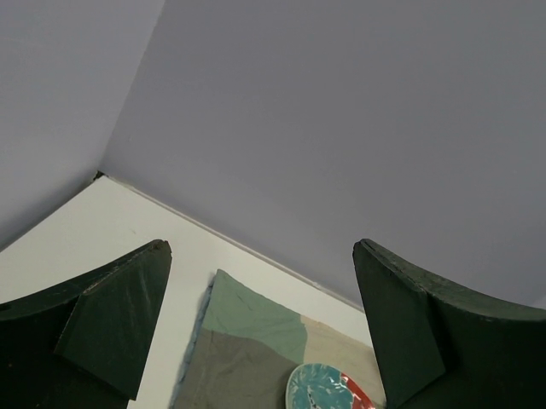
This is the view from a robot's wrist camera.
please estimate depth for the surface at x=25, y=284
Approximately 17.6 in.
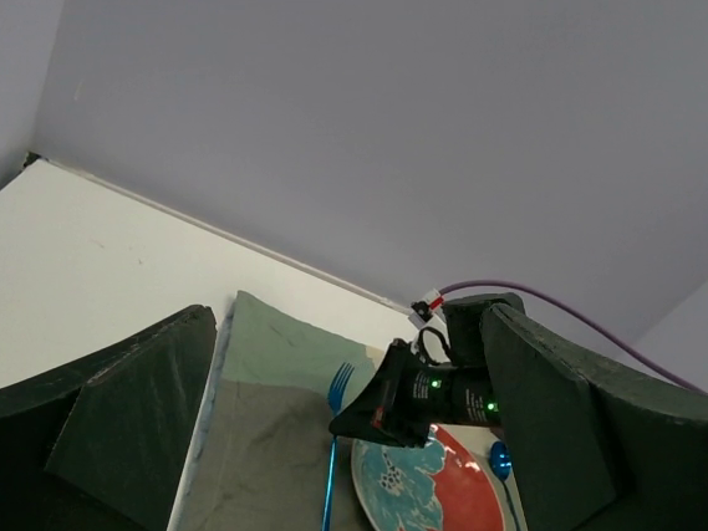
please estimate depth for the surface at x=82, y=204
Approximately 26.1 in.
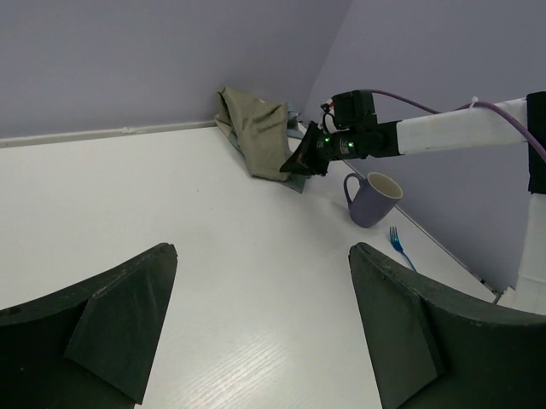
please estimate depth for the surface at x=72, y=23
Approximately 19.9 in.
